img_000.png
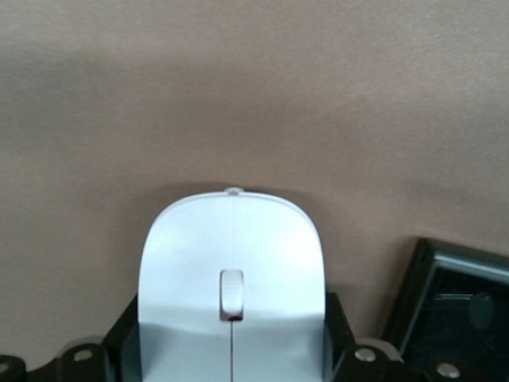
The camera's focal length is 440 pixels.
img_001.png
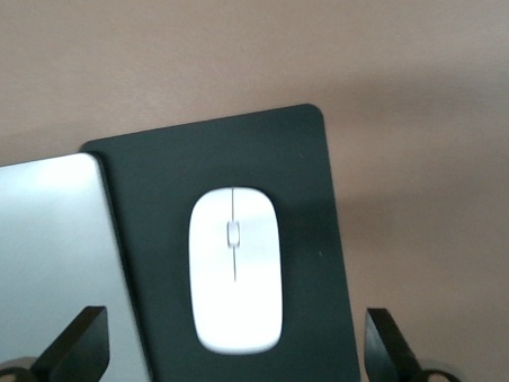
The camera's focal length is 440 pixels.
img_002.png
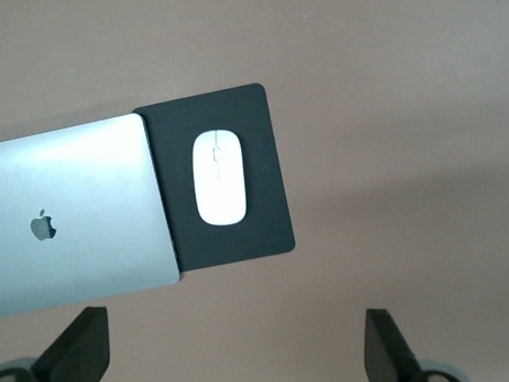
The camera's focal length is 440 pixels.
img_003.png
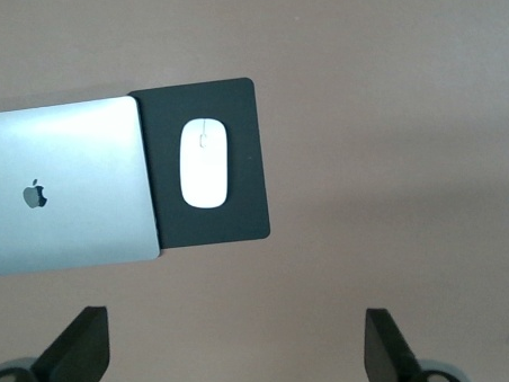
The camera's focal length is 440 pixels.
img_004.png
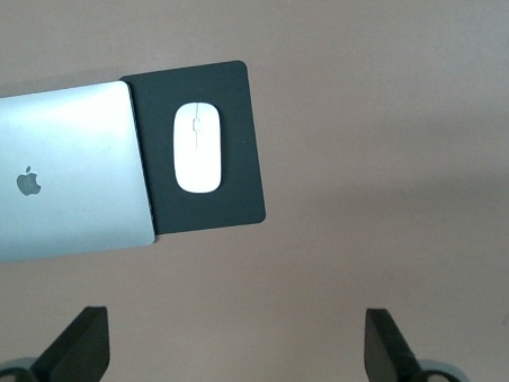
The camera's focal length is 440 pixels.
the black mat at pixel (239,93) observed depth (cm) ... 53.9
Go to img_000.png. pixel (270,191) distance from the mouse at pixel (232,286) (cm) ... 3.3
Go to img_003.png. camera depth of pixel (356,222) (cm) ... 56.9
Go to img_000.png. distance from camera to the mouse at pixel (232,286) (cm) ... 13.3
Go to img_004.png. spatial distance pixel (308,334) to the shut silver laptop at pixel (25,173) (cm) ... 42.8
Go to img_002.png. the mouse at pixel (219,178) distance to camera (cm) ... 51.0
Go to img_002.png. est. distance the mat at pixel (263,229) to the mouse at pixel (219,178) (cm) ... 8.5
